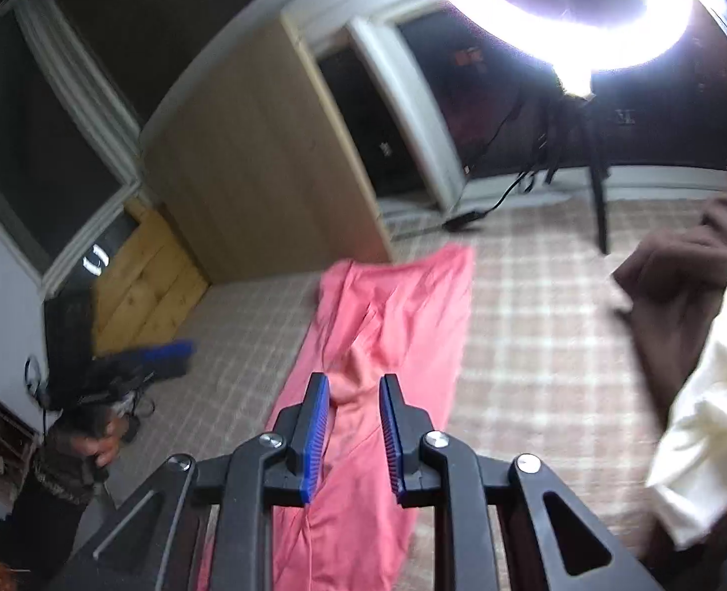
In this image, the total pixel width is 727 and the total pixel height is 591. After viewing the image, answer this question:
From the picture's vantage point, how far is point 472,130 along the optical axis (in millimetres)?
428

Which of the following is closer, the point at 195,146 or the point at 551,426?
the point at 551,426

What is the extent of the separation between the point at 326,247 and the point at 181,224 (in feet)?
1.419

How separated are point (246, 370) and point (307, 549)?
0.978 ft

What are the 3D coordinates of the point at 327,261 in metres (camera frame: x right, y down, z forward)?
(-0.061, -0.057, 0.521)

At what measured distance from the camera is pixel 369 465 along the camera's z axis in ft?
0.848

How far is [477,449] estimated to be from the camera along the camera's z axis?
0.231 metres

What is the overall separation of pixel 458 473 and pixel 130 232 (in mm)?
897

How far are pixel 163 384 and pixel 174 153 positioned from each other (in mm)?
512

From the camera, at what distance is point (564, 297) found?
28.2cm

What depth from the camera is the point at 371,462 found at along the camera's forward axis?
0.260 m

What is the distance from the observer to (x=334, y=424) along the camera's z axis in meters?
0.308

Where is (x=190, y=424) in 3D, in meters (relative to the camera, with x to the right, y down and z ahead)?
(-0.295, 0.220, 0.433)

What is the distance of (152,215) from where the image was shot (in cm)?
66.2

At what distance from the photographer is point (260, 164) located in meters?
0.448

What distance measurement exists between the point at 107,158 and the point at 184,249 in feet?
1.228

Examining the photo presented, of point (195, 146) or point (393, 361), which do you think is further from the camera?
point (195, 146)

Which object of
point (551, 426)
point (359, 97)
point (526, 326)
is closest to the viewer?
point (551, 426)

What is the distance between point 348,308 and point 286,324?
13.2 cm

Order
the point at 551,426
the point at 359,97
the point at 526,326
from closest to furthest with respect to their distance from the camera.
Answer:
the point at 551,426 < the point at 526,326 < the point at 359,97

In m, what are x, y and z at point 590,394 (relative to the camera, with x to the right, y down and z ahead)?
(0.202, 0.085, 0.207)

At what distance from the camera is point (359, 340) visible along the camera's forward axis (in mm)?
351

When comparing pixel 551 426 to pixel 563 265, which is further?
pixel 563 265
